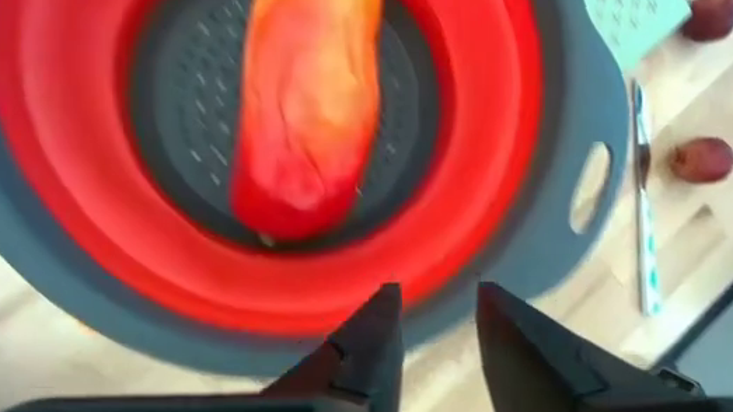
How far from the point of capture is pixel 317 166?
0.173 metres

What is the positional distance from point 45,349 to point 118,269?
260mm

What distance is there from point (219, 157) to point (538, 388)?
16.6 cm

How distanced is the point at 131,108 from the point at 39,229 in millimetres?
67

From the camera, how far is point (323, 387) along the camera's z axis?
0.197ft

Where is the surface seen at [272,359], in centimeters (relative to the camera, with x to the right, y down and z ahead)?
(-2.9, 4.8, 14.3)

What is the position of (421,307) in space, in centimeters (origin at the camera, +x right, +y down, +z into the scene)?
(1.9, 3.6, 15.8)

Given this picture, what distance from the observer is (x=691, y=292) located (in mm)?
448

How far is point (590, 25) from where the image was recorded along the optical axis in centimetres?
15.8

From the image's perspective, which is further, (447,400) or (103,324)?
(447,400)

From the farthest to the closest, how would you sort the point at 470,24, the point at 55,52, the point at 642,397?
the point at 470,24 > the point at 55,52 > the point at 642,397

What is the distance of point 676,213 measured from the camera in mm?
443

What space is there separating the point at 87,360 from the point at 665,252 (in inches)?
20.66

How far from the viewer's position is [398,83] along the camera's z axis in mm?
226

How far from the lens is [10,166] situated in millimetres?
137

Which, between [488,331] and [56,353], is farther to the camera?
[56,353]

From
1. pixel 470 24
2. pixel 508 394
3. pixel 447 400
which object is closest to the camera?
pixel 508 394

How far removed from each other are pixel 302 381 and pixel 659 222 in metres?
0.486

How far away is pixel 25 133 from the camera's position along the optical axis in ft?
0.480

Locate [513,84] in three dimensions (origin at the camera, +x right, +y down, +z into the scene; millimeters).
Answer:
(60, -49, 181)

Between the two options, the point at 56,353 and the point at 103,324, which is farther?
the point at 56,353

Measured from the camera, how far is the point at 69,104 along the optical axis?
0.531 feet

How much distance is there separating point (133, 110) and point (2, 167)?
0.059 metres
